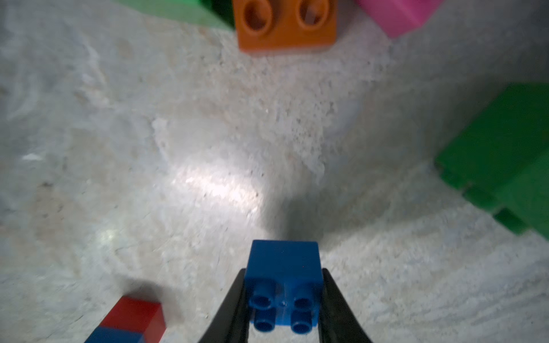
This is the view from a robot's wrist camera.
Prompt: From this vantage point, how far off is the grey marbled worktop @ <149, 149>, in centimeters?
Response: Around 10.0 centimeters.

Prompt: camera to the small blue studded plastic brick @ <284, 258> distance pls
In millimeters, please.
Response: 87 millimeters.

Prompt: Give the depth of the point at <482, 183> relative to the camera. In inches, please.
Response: It's roughly 2.8 inches from the lens.

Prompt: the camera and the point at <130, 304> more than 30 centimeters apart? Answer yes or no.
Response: no

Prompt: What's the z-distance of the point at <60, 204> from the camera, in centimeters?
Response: Approximately 11.6 centimeters.

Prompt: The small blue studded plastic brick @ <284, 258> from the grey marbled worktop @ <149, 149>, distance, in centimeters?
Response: About 8.5 centimeters apart.

